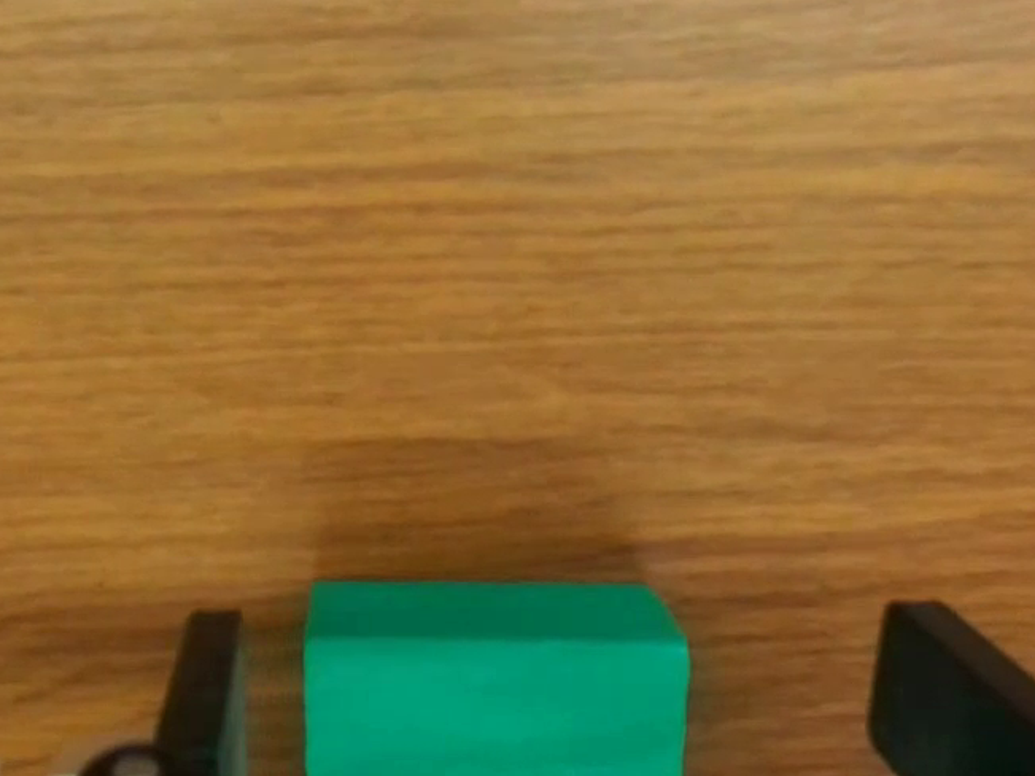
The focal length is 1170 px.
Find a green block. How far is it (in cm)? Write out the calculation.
Pixel: (492, 687)
Endpoints: (305, 694), (685, 697)
Span in pixels = √((685 − 305)² + (697 − 694)²) = 380 px
Physical span ≈ 6.0 cm
Distance = focal length × physical span / span in pixels = 1170 × 6.0 / 380 = 18.5 cm
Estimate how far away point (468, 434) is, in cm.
20.6
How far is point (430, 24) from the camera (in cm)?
18.8
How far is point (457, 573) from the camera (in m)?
0.21
